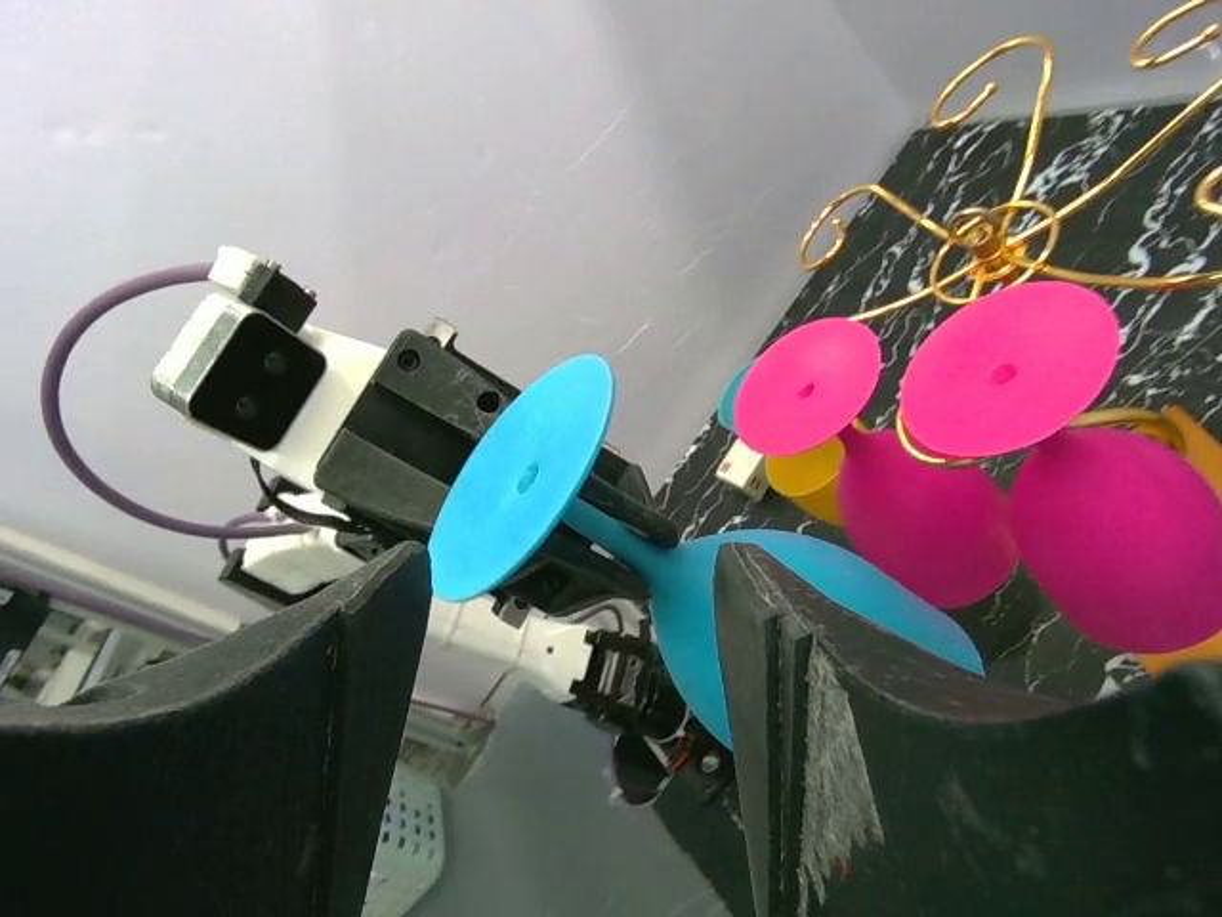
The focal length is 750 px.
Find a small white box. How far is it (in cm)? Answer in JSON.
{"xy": [739, 469], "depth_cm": 83.8}
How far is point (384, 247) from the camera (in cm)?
79.8
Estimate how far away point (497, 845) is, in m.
0.87
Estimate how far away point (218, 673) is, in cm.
7.7
